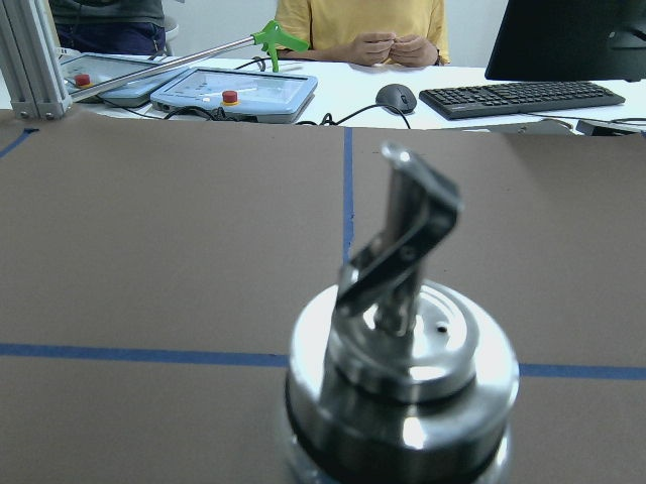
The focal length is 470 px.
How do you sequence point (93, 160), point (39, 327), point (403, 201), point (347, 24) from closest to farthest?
point (403, 201), point (39, 327), point (93, 160), point (347, 24)

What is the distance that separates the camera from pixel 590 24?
2.172 ft

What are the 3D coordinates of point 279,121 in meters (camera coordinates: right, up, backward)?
(-0.085, 0.224, -0.876)

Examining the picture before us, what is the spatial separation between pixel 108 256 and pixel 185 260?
0.212ft

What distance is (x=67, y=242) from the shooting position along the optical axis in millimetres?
403

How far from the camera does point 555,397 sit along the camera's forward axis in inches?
11.39

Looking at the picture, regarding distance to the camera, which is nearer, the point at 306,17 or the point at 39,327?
the point at 39,327

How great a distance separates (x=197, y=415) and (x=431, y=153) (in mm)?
418

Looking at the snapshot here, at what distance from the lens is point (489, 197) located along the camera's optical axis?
49.0 centimetres

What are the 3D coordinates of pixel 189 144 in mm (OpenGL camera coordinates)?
(-165, 117, -569)

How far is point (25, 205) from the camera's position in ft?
1.470

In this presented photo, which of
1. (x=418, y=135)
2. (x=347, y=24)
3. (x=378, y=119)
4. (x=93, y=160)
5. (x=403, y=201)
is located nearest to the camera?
(x=403, y=201)

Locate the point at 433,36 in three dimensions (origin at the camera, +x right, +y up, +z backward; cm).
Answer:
(33.0, 61.7, -141.0)

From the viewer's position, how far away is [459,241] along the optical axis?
424mm

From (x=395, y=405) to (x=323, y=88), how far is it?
103.5 centimetres

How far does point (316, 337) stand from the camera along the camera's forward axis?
0.113 m

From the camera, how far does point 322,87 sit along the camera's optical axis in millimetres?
1065

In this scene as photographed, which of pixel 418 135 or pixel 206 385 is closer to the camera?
pixel 206 385

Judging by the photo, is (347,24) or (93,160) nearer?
(93,160)

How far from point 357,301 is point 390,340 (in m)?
0.011

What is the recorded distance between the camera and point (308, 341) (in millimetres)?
112

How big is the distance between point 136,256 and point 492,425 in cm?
35.2

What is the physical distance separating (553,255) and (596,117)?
0.712 m
